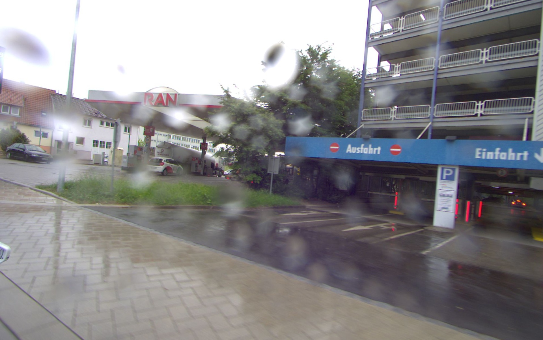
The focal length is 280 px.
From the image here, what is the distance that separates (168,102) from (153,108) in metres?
2.09

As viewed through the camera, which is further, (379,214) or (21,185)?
(379,214)

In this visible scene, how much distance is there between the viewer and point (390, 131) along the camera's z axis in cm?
2233

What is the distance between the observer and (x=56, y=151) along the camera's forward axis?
41.0m

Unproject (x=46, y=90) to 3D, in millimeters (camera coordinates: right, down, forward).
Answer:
(-34537, -12800, 42593)

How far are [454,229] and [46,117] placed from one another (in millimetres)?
50814

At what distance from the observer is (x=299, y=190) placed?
20367 millimetres

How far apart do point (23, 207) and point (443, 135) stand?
2263 cm

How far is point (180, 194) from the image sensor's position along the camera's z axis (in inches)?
383

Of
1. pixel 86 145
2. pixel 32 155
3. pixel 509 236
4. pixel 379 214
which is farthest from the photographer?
pixel 86 145

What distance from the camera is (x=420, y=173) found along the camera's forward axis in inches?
722

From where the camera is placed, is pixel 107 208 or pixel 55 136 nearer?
pixel 107 208

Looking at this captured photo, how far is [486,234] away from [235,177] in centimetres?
1359

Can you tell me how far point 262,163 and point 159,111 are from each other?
405 inches

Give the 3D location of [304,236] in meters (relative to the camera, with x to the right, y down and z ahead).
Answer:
(2.20, 3.85, 19.14)

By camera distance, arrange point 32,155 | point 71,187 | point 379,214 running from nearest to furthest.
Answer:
point 71,187
point 379,214
point 32,155

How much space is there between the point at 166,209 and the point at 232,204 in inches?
117

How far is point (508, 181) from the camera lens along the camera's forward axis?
15.4 metres

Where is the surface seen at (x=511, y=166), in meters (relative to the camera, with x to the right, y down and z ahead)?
(8.99, -0.40, 10.50)

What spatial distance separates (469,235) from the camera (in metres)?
11.4

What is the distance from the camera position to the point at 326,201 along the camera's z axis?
18063 millimetres

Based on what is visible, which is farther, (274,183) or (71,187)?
(274,183)

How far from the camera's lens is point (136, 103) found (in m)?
19.1
